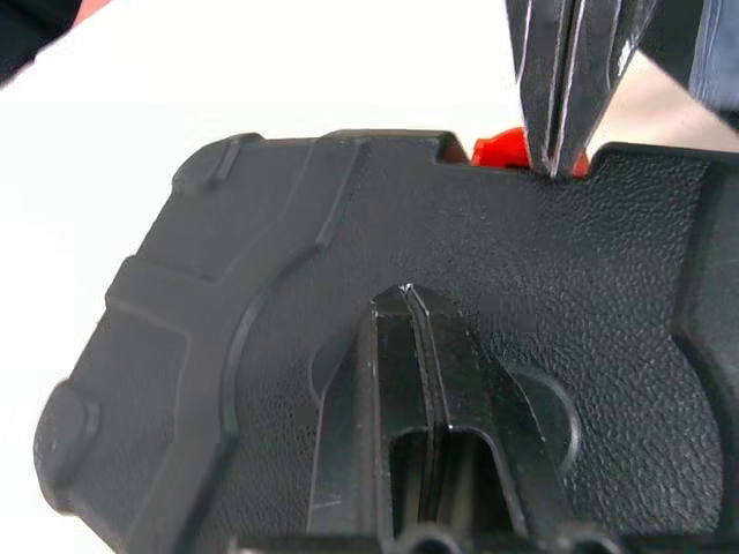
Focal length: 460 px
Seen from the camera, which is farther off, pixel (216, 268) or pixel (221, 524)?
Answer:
pixel (216, 268)
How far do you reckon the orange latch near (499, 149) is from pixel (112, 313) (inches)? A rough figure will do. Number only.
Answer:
5
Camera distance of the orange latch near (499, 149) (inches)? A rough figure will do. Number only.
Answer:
5
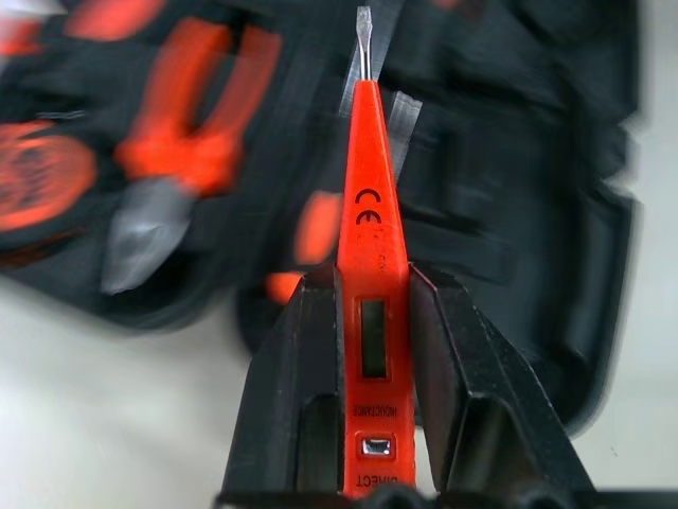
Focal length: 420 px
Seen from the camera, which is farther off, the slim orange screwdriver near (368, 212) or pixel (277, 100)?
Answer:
pixel (277, 100)
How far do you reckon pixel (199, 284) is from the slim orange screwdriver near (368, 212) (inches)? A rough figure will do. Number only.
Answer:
4
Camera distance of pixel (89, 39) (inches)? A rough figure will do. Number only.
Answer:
8
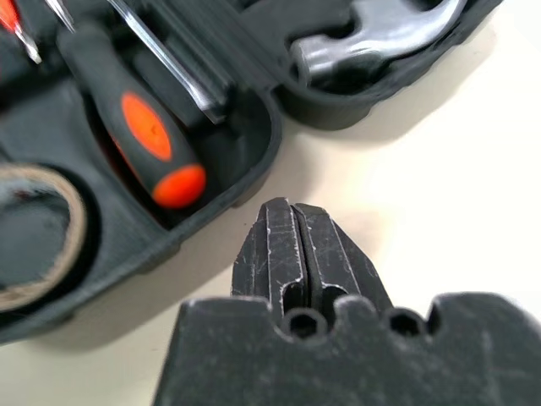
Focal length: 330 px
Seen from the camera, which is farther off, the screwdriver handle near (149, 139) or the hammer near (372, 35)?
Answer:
hammer
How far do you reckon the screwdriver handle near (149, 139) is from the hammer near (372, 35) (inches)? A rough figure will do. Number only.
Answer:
5
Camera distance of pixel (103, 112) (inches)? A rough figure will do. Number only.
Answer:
6
